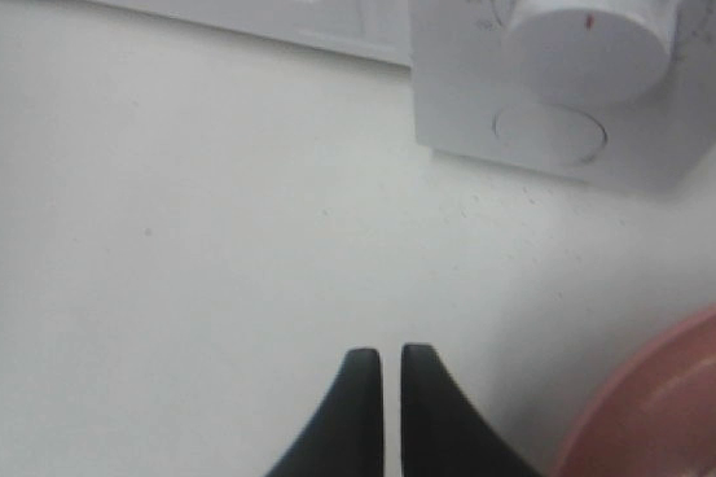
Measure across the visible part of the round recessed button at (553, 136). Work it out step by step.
Real size ≈ 3.5 cm
Endpoints: (493, 124), (604, 147)
Apparent size = √((604 - 493)² + (147 - 124)²) = 113 px
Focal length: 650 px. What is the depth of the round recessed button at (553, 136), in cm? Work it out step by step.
Depth = focal length × real size / apparent size = 650 × 3.5 / 113 = 20.1 cm
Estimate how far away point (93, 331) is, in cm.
23.7
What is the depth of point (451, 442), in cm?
8.4
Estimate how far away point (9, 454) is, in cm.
22.5
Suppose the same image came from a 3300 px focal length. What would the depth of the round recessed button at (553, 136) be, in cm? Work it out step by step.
Depth = focal length × real size / apparent size = 3300 × 3.5 / 113 = 102.2 cm
